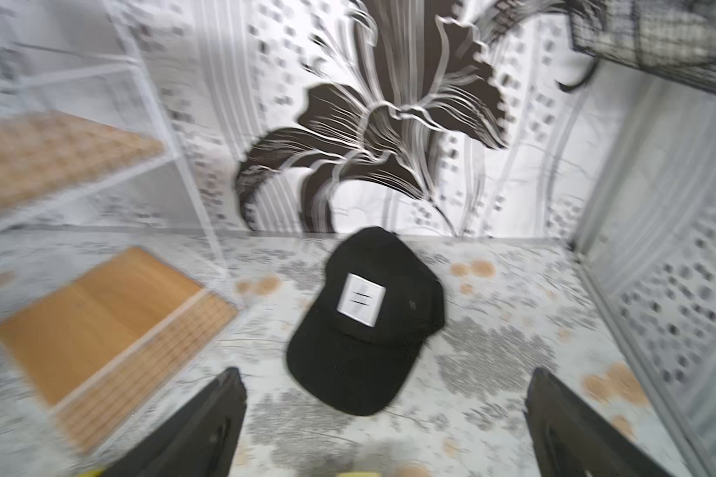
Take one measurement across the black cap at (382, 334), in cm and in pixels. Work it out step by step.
True span: about 14.8 cm
Edges: (320, 292), (416, 357)
Span in the image = sqrt((416 - 320)^2 + (357 - 292)^2) = 116 px
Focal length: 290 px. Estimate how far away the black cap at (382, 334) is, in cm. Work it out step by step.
Distance from the camera = focal length * true span / span in the image = 290 * 14.8 / 116 = 37.0 cm
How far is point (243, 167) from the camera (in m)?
0.535
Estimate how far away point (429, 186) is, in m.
0.531
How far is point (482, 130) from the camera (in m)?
0.471
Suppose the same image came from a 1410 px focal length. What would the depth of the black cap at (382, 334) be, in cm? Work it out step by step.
Distance from the camera = focal length * true span / span in the image = 1410 * 14.8 / 116 = 179.9 cm
